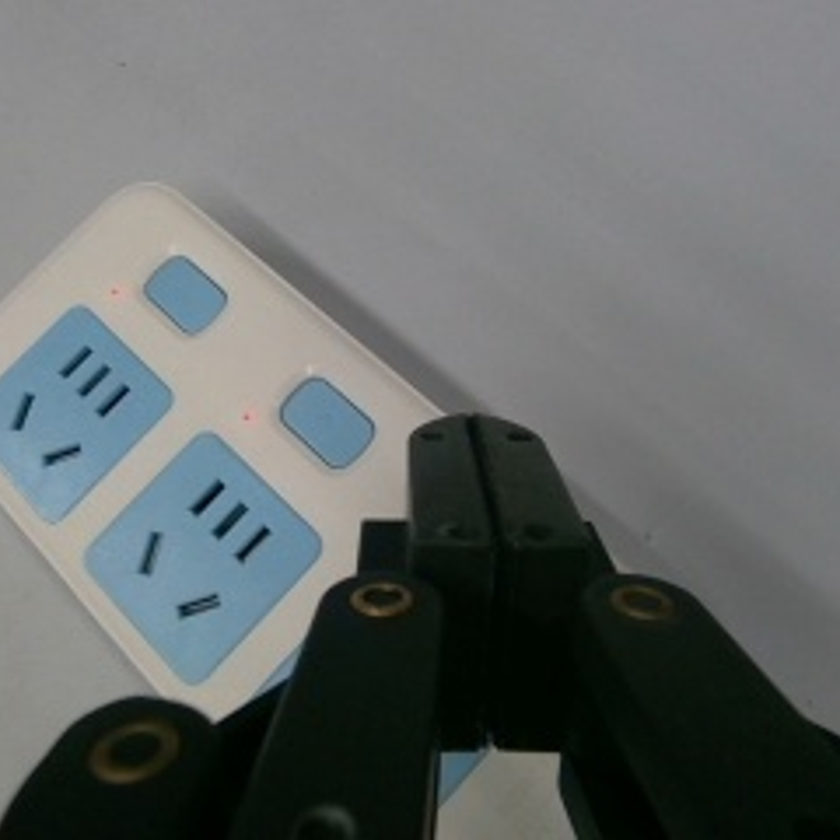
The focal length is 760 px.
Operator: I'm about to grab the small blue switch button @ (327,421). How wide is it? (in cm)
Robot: 1.2 cm
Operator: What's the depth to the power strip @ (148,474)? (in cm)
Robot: 14.4 cm
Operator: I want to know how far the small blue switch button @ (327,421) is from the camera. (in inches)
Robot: 5.5 in
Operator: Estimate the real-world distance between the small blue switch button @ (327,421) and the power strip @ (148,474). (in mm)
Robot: 35 mm
